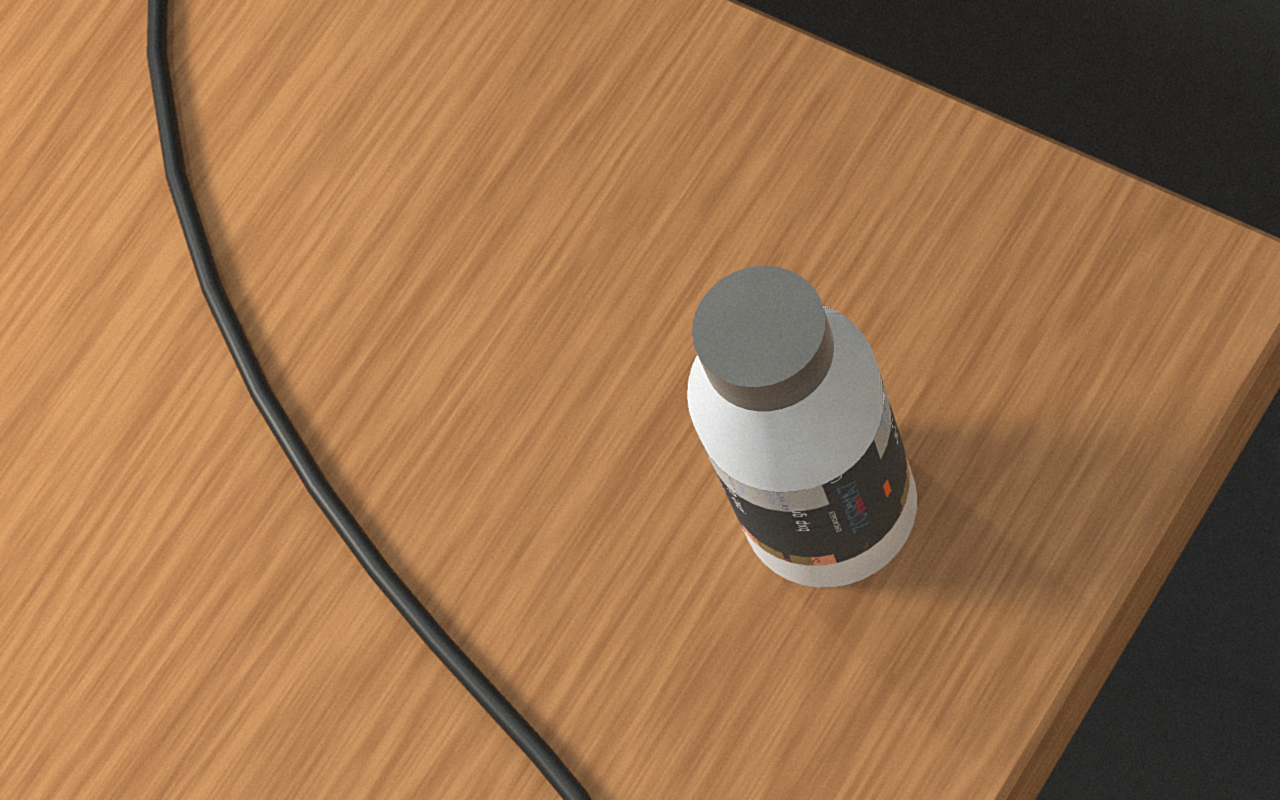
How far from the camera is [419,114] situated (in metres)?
0.812

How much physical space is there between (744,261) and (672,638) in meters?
0.107

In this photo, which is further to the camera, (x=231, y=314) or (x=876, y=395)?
(x=231, y=314)

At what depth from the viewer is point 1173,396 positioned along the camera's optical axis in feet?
2.389

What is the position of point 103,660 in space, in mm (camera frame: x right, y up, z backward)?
(-140, -68, -761)

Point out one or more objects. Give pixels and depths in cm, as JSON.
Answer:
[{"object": "bottle", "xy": [799, 429], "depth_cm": 65.5}]

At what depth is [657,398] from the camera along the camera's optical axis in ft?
2.489

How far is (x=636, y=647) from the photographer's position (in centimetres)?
73.0

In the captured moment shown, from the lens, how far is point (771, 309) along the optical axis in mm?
646

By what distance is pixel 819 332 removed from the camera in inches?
25.22

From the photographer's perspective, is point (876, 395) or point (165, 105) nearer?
point (876, 395)

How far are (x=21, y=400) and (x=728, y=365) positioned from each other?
0.810 ft

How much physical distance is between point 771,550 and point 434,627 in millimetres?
91

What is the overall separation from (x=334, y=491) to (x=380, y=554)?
23mm

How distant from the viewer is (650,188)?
2.578 feet

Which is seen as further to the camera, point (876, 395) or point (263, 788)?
point (263, 788)

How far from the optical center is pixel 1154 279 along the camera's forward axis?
74.3 cm

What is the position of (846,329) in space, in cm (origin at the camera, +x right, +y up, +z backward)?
(4.7, 1.6, -66.6)
